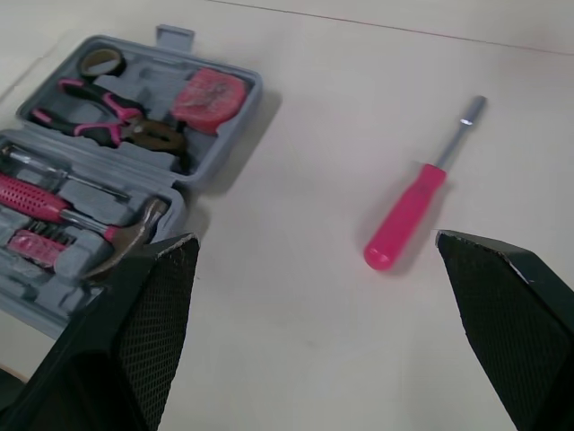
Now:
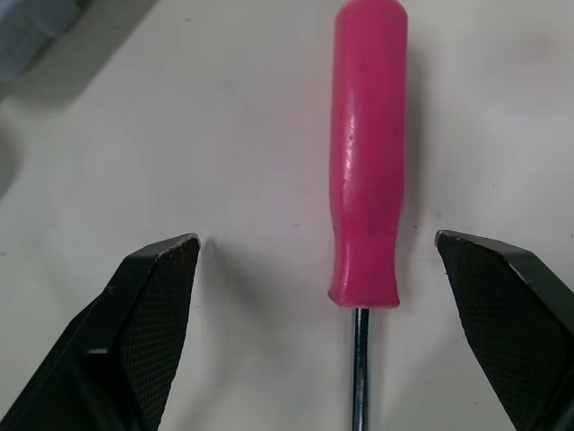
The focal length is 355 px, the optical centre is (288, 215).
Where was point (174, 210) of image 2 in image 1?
[286, 221]
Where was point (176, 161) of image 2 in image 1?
[283, 203]
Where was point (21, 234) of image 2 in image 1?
[223, 242]
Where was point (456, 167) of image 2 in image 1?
[398, 182]
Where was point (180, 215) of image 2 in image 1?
[289, 222]
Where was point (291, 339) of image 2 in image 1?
[347, 260]
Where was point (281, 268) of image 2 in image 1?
[336, 234]
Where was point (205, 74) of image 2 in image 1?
[287, 169]
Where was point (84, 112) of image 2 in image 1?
[242, 192]
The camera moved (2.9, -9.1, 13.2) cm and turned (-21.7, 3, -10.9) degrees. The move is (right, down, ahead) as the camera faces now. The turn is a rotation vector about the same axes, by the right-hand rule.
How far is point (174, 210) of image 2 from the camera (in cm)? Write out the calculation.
Same point in image 1: (286, 221)
Lens distortion: small
Without the rotation = (286, 221) rotated by (21.7, -3, 10.9) degrees = (279, 79)
Parallax in y = 79 - 210 = -131 px
Pixels from centre = 79 - 215 = -136 px
Depth = (focal length × move down - pixels from centre × move ahead) / parallax = (355 × (-9.1) - (-136) × 13.2) / (-131) = (-3230.5 - (-1795.2)) / (-131) = -1435.3 / (-131) = 11.0 cm
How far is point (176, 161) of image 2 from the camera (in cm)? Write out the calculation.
Same point in image 1: (283, 203)
Lens distortion: small
Without the rotation = (283, 203) rotated by (21.7, -3, 10.9) degrees = (279, 58)
Parallax in x = 279 - 176 = 103 px
Pixels from centre = 279 - 288 = -9 px
Depth = (focal length × move right - pixels from centre × move ahead) / parallax = (355 × 2.9 - (-9) × 13.2) / 103 = (1029.5 - (-118.8)) / 103 = 1148.3 / 103 = 11.1 cm
